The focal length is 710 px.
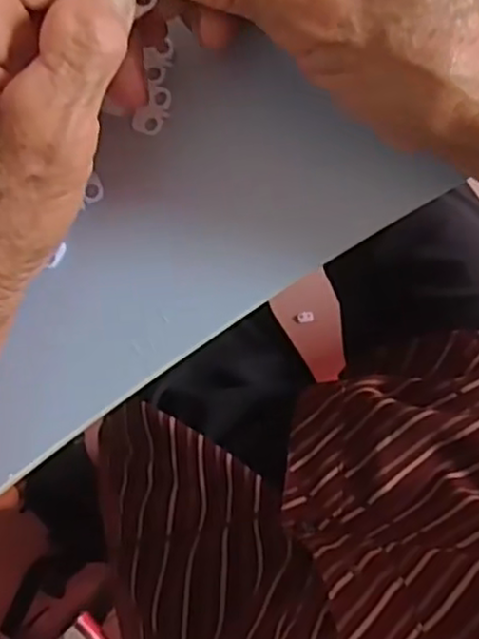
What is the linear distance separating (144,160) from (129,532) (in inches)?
10.55

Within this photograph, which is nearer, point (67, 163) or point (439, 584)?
point (67, 163)

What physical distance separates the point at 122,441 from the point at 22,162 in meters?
0.314

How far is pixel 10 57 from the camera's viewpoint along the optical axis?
0.192 m

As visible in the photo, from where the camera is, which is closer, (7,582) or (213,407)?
(213,407)

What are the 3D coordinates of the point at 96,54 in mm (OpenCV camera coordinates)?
(-38, -71, 187)

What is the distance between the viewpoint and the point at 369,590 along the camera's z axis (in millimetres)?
301

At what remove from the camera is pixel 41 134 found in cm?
18.2

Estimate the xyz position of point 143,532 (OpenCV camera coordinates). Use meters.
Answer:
(-0.057, 0.127, 0.433)

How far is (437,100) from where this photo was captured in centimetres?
19.3

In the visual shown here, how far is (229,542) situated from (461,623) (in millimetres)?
156

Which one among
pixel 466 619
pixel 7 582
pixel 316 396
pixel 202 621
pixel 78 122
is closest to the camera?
pixel 78 122

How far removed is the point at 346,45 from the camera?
190 millimetres

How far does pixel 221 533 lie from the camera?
409mm

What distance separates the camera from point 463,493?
38.1 cm

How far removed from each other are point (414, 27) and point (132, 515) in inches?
13.71

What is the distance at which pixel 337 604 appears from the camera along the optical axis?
11.67 inches

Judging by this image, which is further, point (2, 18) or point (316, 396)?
point (316, 396)

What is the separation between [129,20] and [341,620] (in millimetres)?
235

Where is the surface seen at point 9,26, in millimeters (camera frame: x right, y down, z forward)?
(-63, -80, 189)

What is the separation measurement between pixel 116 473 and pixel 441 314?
0.763 ft

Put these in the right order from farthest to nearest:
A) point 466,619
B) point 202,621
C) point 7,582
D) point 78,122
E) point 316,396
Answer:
point 7,582 > point 316,396 > point 202,621 > point 466,619 > point 78,122

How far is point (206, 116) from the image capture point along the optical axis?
256 mm
